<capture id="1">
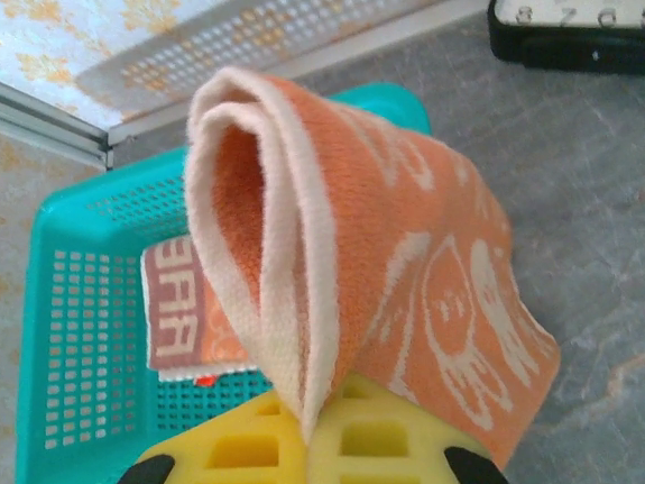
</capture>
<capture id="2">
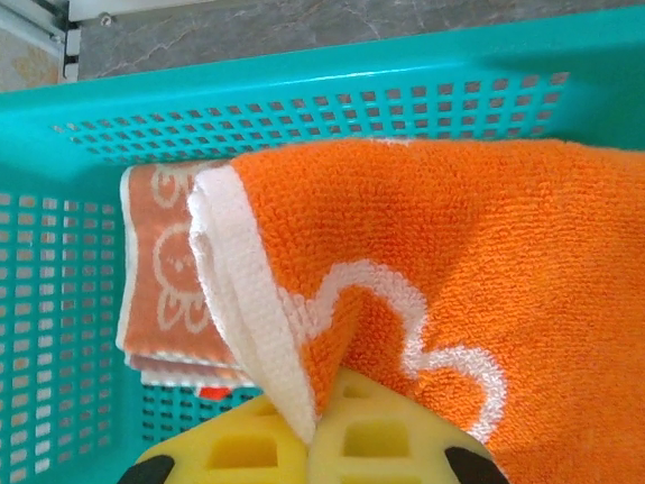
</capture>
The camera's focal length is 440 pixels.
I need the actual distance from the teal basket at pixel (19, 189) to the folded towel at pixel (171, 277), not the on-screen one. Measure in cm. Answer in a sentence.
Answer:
A straight line from the teal basket at pixel (19, 189) to the folded towel at pixel (171, 277) would be 10.1 centimeters long.
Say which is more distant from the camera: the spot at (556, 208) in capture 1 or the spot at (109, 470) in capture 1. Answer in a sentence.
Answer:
From the camera's viewpoint, the farther of the spot at (556, 208) in capture 1 and the spot at (109, 470) in capture 1 is the spot at (109, 470) in capture 1.
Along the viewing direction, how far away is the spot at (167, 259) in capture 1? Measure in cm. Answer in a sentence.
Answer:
The spot at (167, 259) in capture 1 appears at a camera distance of 40.8 centimeters.
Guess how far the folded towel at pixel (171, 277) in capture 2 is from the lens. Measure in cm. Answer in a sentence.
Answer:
The folded towel at pixel (171, 277) in capture 2 lies at roughly 26.8 centimeters from the camera.
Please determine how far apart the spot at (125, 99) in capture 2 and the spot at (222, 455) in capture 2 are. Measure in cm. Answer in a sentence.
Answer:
The straight-line distance between the spot at (125, 99) in capture 2 and the spot at (222, 455) in capture 2 is 18.1 centimeters.
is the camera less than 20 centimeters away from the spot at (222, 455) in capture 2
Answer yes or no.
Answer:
Yes.
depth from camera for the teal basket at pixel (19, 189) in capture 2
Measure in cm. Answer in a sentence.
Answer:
From where the picture was taken, the teal basket at pixel (19, 189) in capture 2 is about 24.8 centimeters away.
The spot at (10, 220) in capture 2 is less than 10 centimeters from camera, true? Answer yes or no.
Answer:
No.
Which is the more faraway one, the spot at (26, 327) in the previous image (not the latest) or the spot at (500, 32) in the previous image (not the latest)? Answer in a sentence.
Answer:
Of the pair the spot at (26, 327) in the previous image (not the latest) and the spot at (500, 32) in the previous image (not the latest), the one farther out is the spot at (26, 327) in the previous image (not the latest).
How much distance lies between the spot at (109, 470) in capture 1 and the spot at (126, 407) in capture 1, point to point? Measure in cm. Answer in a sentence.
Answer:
The distance of the spot at (109, 470) in capture 1 from the spot at (126, 407) in capture 1 is about 5.9 centimeters.
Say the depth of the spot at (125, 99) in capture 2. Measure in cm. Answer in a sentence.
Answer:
The camera is separated from the spot at (125, 99) in capture 2 by 20.1 centimeters.
